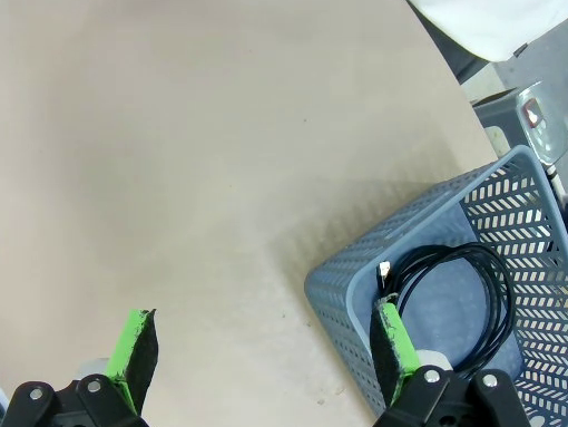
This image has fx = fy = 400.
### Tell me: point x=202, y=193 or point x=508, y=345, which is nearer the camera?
point x=202, y=193

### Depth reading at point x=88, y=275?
approx. 0.32 metres

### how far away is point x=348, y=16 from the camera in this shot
approx. 0.41 metres

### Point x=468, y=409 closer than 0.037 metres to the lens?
no

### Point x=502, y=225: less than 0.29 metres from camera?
no

